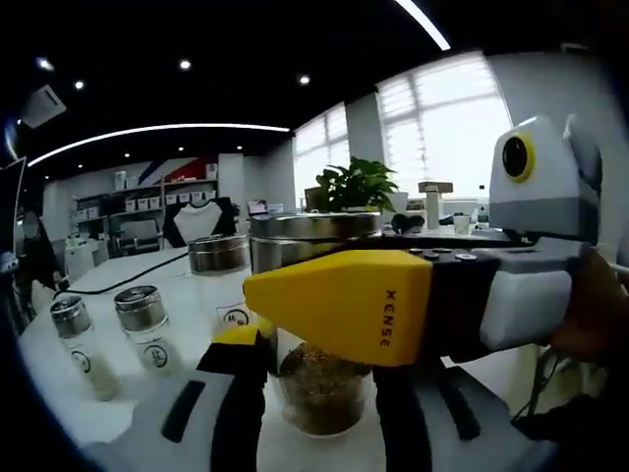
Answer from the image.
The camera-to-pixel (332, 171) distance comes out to 0.93 metres.
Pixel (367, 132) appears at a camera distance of 2.65 metres.
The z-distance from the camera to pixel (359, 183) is 0.91 metres.
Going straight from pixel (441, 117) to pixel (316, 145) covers 2.37 metres.
